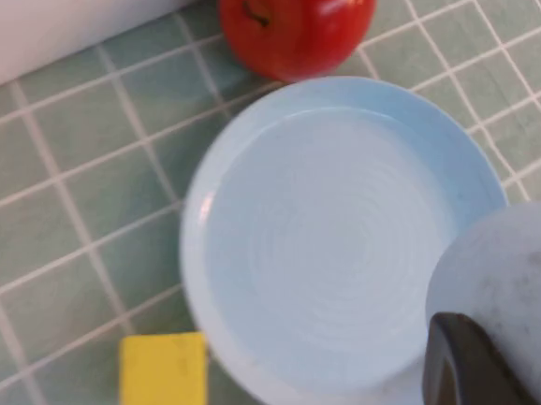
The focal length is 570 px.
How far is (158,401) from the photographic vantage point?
242 mm

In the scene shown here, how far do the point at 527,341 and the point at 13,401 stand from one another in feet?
0.779

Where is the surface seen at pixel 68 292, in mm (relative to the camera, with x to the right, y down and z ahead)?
(-98, 44, 275)

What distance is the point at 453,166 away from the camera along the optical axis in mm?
344

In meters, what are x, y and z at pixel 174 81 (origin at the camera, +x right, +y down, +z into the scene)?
(-0.054, -0.068, 0.322)

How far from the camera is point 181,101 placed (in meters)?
0.320

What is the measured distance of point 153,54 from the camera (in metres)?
0.324

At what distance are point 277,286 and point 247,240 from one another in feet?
0.095

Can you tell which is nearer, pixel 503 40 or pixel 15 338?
pixel 15 338

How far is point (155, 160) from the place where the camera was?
0.306m

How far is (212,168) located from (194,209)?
0.080 ft

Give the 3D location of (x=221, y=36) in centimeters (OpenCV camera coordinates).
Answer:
(-2.9, -9.8, 33.9)

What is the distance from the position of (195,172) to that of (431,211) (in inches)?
5.55

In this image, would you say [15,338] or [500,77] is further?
[500,77]

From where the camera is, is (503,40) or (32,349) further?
(503,40)

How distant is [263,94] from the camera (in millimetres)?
334

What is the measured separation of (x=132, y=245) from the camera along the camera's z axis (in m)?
0.290

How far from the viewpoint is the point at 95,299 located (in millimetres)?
277

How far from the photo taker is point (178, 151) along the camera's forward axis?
31.1 cm

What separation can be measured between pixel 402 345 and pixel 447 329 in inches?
8.39

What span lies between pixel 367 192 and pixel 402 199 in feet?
0.073
